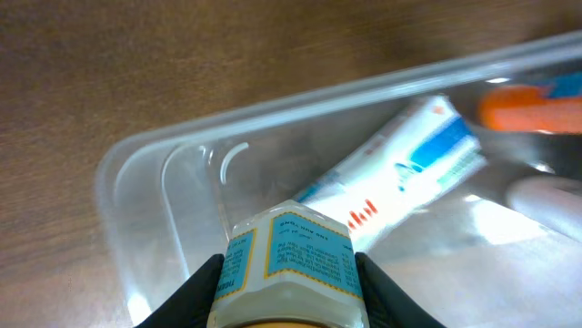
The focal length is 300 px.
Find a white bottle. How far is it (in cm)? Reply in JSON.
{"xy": [289, 281], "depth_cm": 7.1}
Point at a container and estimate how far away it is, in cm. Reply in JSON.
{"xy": [195, 174], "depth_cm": 19.9}
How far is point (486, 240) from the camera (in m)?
0.209
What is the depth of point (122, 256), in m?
0.207
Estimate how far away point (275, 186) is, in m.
0.200
